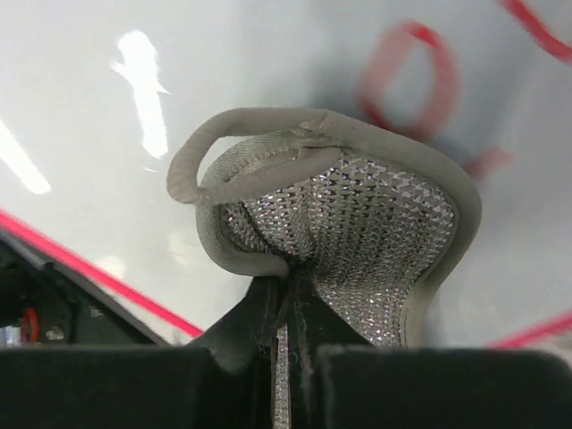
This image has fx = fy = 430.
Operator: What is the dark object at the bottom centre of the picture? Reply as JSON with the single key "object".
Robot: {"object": "black gripper fingers"}
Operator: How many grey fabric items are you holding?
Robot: Just one.
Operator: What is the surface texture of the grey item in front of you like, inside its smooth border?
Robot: It has a mesh-like texture covered in many tiny holes or bumps.
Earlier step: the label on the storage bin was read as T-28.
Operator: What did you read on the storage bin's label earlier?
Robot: The storage bin's label read T-28.
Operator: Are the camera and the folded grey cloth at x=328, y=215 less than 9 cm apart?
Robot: No
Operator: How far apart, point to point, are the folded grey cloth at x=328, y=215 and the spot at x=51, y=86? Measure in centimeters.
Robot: 9
